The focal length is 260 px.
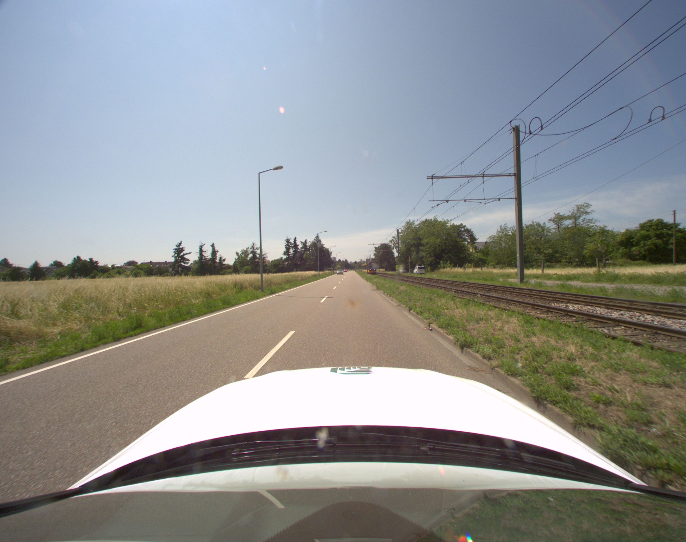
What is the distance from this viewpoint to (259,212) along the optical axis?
17755 mm

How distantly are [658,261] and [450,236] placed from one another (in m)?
46.5

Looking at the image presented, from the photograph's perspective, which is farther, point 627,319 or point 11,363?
point 627,319

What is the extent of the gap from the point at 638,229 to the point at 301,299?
275ft

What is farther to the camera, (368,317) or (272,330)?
(368,317)

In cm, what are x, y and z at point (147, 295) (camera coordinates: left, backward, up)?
(757, -971, -96)

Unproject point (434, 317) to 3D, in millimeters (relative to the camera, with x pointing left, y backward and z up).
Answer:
(-2330, -6882, -1259)

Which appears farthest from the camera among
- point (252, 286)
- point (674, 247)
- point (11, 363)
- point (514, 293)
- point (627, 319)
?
point (674, 247)

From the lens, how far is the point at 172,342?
5.62m

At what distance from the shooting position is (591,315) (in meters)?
6.96

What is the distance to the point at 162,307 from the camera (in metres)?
9.63

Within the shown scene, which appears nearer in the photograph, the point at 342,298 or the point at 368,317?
the point at 368,317

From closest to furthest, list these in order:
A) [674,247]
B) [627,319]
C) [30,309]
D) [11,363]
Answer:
[11,363]
[627,319]
[30,309]
[674,247]

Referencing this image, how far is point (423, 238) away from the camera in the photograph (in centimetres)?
6223

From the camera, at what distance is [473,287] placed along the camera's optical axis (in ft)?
58.6

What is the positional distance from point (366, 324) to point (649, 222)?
85714 mm

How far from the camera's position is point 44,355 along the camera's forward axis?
15.3 ft

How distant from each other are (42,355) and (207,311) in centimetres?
503

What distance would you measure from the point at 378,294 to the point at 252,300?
7.40 metres

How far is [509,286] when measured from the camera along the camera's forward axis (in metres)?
16.2

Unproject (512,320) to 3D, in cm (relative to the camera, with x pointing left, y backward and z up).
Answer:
(-351, -545, -107)

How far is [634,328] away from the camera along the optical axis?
5769 millimetres

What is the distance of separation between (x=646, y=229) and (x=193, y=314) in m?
89.0
